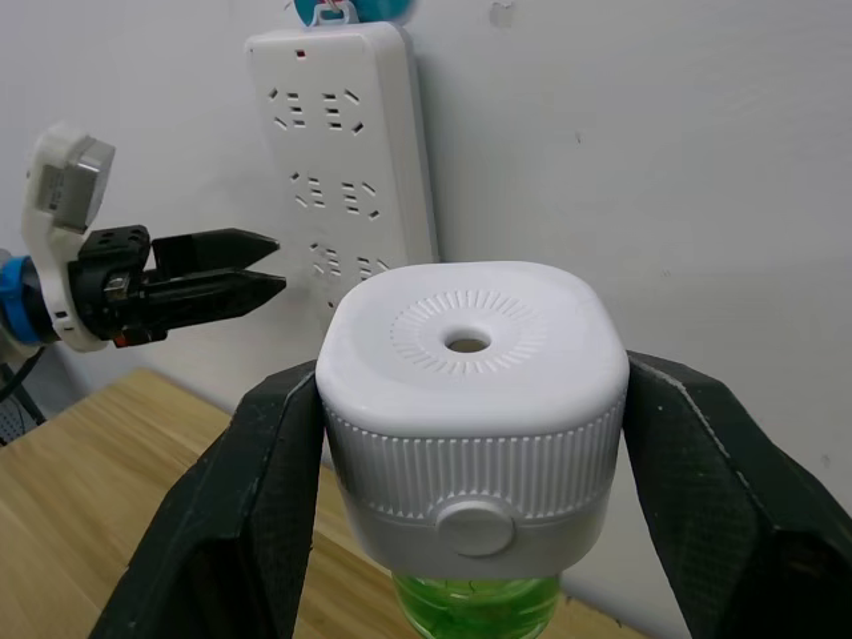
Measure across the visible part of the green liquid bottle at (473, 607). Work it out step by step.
Physical size ≈ 3.1 cm
Endpoints: (403, 606), (553, 609)
Size in the image = √((553 - 403)² + (609 - 606)²) = 150 px
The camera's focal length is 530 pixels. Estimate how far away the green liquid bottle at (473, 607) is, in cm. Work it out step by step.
Distance = focal length · physical size / size in the image = 530 · 3.1 / 150 = 11.0 cm
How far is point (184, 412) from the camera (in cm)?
57.6
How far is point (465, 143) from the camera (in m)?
0.246
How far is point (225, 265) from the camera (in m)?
0.331
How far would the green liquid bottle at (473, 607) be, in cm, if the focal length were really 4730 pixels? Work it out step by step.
Distance = focal length · physical size / size in the image = 4730 · 3.1 / 150 = 97.8 cm
